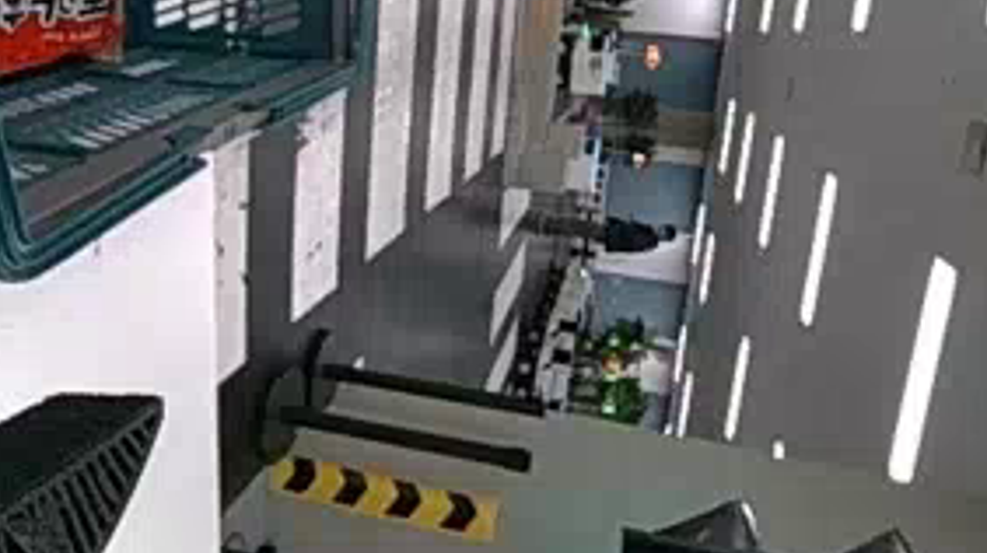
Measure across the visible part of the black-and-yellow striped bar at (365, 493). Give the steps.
Physical size ~ 79.3 cm
Edges: (271, 473), (496, 523)
Size in pixels = sqrt((496 - 271)**2 + (523 - 473)**2) = 230 px
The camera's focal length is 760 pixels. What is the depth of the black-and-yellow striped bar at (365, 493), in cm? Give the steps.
Depth = focal length * physical size / size in pixels = 760 * 79.3 / 230 = 262.0 cm
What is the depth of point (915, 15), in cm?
466.0
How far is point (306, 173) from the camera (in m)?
2.619
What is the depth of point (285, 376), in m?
2.576
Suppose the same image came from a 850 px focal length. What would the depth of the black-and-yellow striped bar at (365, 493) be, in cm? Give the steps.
Depth = focal length * physical size / size in pixels = 850 * 79.3 / 230 = 293.1 cm
